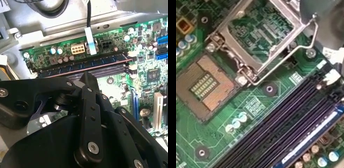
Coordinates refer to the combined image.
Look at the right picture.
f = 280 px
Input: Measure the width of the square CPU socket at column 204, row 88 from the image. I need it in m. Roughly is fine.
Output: Looks like 0.04 m.
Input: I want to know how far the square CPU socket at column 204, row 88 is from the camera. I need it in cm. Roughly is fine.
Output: Looks like 22 cm.
